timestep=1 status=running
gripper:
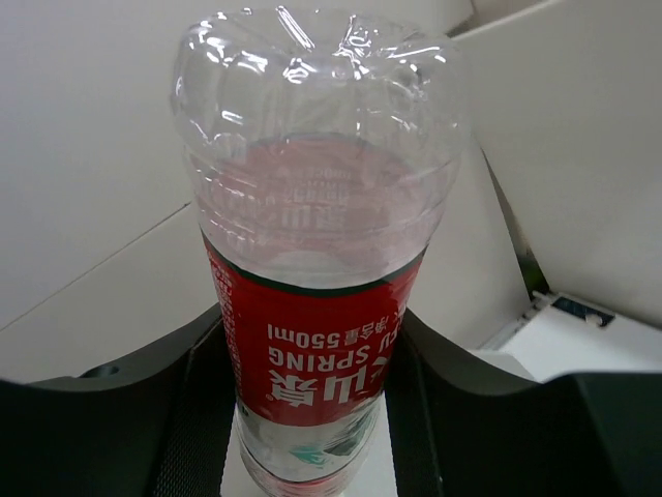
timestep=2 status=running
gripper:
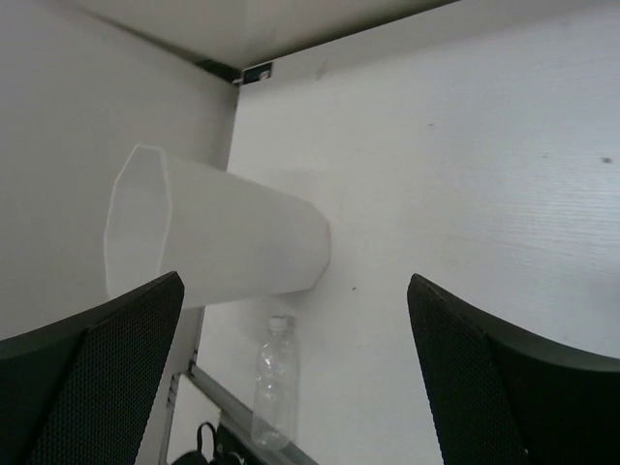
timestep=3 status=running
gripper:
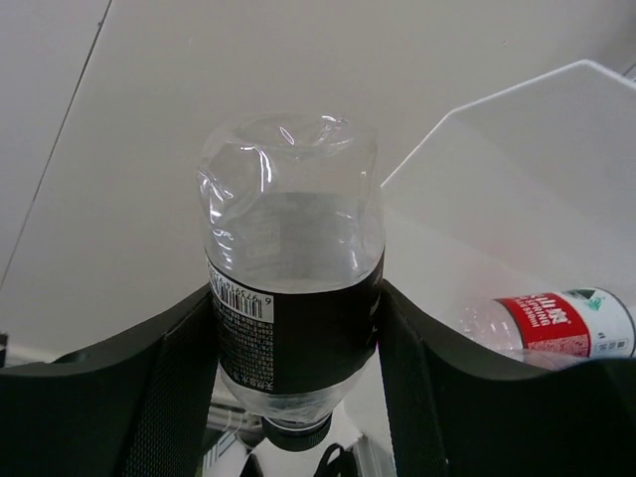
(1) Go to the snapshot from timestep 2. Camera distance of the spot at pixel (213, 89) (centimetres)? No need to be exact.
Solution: 89
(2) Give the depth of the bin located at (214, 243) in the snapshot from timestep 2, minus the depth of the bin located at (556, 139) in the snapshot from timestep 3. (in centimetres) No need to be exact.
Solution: 22
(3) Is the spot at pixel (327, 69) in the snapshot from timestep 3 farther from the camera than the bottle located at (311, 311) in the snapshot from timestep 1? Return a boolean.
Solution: True
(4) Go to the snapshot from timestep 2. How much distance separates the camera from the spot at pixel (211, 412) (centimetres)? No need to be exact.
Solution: 81
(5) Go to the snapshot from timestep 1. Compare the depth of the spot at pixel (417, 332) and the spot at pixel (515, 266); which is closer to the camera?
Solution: spot at pixel (417, 332)
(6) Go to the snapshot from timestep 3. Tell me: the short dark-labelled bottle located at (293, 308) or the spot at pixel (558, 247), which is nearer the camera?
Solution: short dark-labelled bottle located at (293, 308)
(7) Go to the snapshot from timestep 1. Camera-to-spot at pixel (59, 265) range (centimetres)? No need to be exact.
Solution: 50
